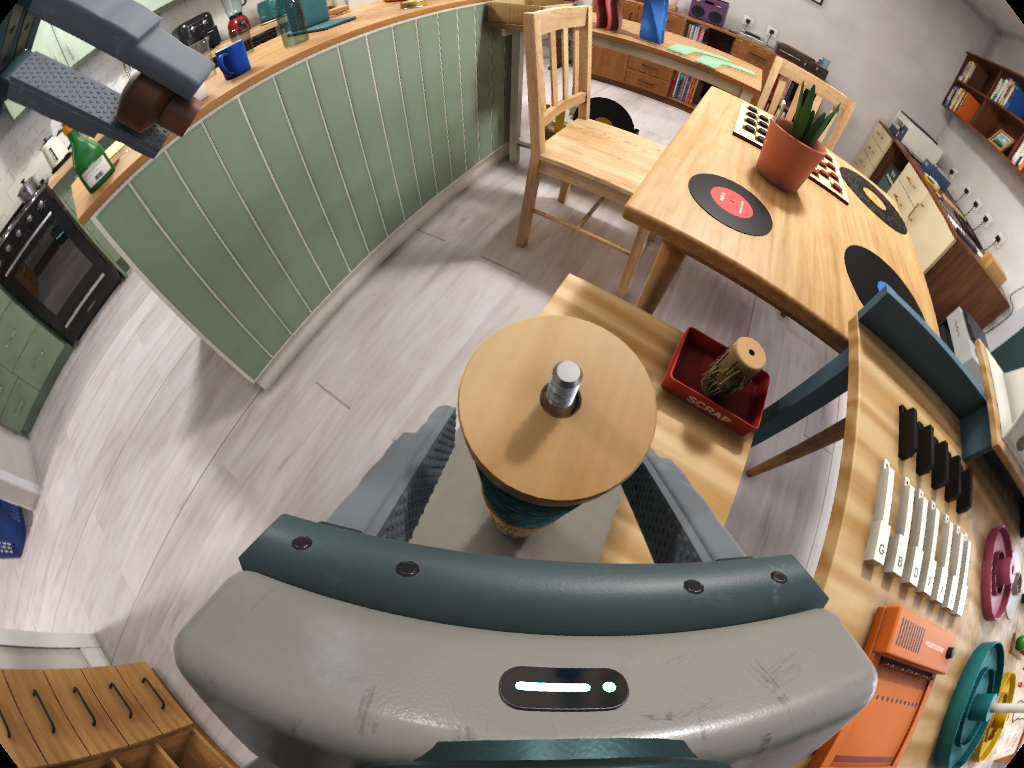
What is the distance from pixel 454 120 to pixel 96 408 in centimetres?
226.1

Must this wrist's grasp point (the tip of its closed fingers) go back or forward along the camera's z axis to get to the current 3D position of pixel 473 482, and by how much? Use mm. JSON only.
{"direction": "forward", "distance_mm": 289}

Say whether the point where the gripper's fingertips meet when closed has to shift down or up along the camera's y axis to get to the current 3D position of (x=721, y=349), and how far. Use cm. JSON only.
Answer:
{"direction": "up", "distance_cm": 8.9}

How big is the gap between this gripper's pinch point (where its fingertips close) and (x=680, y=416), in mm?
452

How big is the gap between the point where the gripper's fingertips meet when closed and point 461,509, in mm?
315

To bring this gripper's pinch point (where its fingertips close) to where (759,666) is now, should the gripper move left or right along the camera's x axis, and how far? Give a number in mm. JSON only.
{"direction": "right", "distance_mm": 29}

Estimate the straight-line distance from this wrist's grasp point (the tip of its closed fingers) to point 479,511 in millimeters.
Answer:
311

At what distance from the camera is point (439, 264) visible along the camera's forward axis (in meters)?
1.414

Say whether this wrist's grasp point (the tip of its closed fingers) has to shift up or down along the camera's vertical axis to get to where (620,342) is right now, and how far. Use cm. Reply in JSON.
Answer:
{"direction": "up", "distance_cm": 4.2}

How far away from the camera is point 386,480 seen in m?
0.117

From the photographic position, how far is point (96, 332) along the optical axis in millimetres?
1287

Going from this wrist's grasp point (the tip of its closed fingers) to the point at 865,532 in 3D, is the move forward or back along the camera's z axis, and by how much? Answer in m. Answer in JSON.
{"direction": "forward", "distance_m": 0.044}

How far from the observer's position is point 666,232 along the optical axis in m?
0.511

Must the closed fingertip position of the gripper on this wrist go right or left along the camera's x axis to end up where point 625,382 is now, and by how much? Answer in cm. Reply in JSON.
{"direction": "right", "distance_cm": 2.2}

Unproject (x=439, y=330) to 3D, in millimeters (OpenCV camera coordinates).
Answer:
(-251, -185, 1281)

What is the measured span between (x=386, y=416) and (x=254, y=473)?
0.519 meters

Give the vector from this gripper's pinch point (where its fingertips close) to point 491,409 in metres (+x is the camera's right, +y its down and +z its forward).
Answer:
(-0.019, -0.021, -0.099)

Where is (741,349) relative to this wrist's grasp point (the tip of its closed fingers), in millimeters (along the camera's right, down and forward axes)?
(323, -79, 275)

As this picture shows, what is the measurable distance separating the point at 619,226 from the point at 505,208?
519mm

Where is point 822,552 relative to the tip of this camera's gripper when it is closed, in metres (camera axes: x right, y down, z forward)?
(0.304, 0.143, 0.059)
